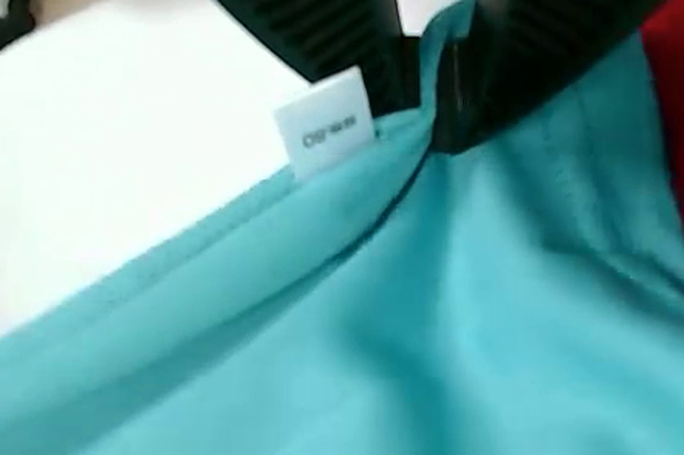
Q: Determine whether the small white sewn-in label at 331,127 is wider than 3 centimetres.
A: No.
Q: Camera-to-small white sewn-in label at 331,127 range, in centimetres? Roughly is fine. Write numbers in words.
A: Eleven centimetres.
